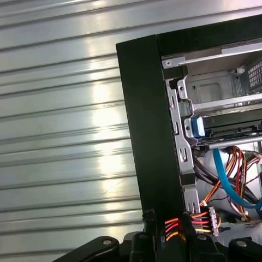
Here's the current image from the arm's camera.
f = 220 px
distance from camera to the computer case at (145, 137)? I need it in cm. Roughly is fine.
18 cm
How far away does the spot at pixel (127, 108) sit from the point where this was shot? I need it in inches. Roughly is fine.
7 in
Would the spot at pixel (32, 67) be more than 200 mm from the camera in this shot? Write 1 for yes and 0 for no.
1
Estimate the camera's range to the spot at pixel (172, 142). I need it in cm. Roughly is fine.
18 cm
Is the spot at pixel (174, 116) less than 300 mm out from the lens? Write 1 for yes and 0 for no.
1
